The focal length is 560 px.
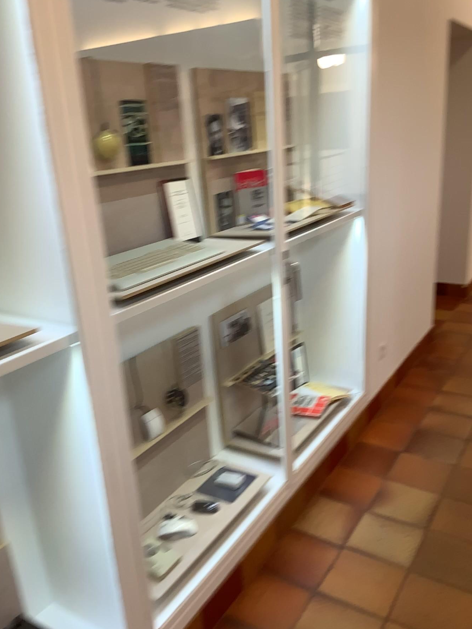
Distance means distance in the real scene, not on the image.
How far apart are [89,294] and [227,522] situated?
3.92ft

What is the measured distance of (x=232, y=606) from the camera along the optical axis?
1928 millimetres

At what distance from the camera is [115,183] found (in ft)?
5.63

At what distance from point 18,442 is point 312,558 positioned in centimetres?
119

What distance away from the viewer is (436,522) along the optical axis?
2279mm

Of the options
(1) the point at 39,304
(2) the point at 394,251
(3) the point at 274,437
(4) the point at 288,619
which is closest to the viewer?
(1) the point at 39,304

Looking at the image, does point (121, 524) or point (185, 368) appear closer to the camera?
point (121, 524)

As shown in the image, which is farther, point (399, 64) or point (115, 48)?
point (399, 64)

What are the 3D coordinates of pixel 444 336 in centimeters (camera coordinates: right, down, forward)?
(154, 16, 417)

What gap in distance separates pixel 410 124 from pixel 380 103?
19cm

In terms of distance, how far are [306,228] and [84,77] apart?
1189 mm

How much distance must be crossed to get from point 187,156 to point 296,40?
959 mm

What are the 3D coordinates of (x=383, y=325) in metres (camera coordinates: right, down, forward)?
(0.85, 0.07, 3.24)

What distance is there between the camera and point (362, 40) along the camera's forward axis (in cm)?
245

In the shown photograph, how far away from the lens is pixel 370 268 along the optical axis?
2989mm

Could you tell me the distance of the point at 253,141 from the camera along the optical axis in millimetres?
2269

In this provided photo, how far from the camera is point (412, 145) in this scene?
3.01 m

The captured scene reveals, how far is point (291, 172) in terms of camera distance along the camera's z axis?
106 inches

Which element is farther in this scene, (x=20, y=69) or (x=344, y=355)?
(x=344, y=355)

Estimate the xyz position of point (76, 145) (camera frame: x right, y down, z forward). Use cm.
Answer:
(-33, -34, 115)

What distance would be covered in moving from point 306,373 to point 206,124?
4.85ft

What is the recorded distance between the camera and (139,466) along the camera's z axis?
6.63 ft

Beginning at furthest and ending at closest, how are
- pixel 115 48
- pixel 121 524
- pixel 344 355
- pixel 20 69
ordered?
pixel 344 355 > pixel 115 48 > pixel 121 524 > pixel 20 69
